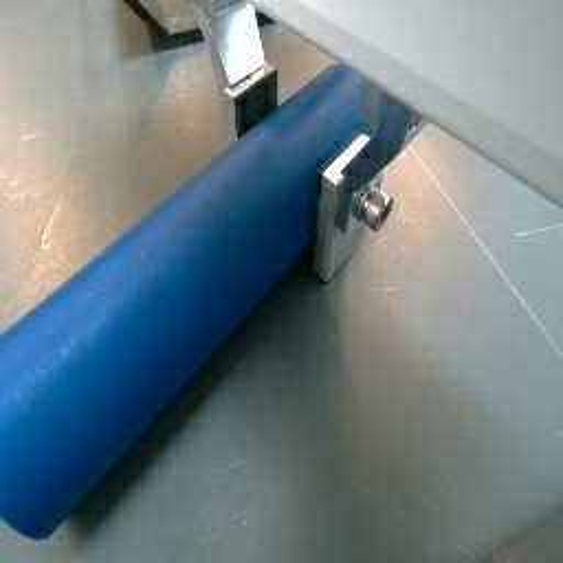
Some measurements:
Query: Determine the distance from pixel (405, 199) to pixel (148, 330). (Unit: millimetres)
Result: Around 119 mm.
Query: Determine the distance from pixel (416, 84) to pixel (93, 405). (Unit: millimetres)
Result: Around 100 mm.
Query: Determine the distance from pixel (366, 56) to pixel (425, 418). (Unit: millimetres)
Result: Around 86 mm.
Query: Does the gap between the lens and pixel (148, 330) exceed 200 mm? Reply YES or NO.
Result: NO.
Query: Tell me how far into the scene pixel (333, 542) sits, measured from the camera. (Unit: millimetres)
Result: Around 96 mm.
